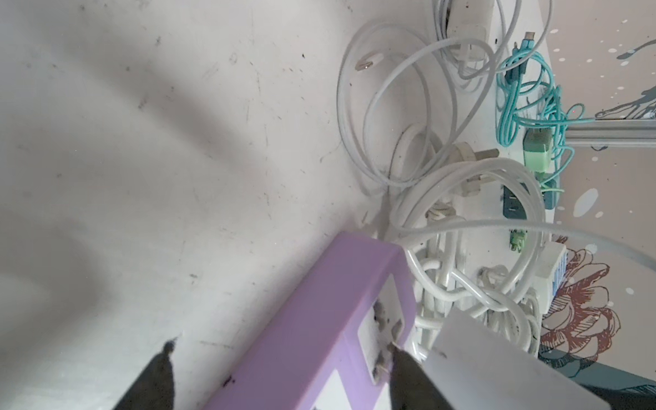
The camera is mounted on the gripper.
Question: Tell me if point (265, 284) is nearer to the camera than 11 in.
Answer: yes

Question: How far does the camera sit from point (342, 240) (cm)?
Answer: 19.4

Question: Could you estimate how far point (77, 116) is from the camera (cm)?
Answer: 9.0

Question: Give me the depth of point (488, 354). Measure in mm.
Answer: 143

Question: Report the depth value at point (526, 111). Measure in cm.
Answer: 54.5

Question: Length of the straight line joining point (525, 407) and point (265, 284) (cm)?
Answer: 9.4

